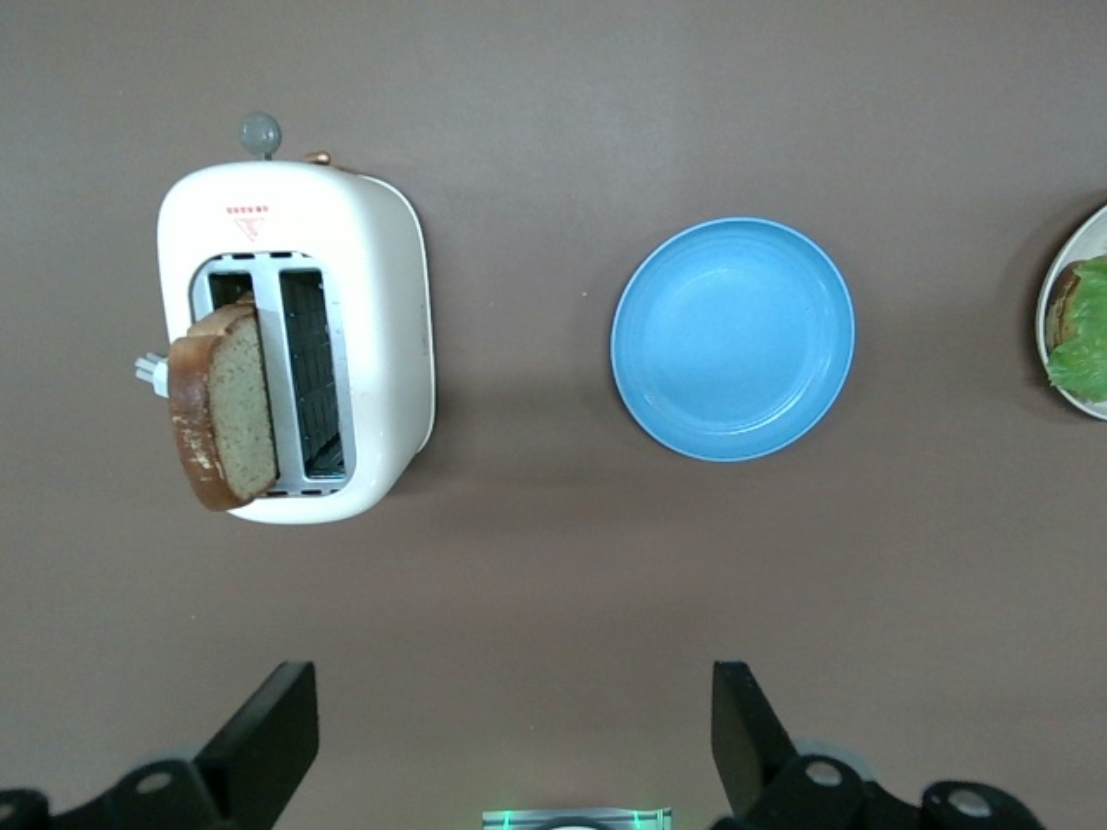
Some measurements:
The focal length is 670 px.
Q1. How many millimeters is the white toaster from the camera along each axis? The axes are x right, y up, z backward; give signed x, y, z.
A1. (-112, 67, -403)

